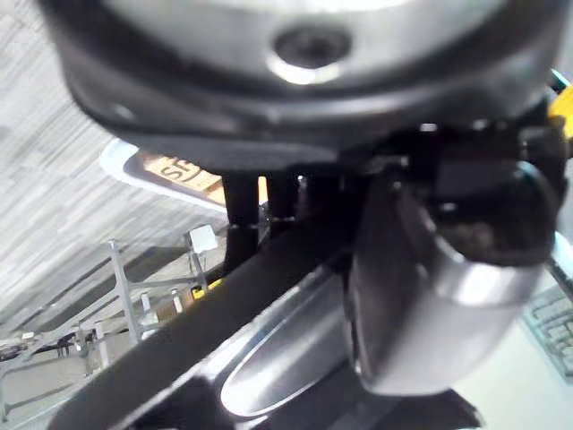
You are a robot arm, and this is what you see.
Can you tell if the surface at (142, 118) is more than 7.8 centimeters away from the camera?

no

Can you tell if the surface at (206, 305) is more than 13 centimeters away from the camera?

no

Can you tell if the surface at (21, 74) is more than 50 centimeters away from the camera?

yes

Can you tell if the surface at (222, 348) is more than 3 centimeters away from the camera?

yes

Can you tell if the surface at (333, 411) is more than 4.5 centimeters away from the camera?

yes

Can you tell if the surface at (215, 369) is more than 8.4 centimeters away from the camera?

no

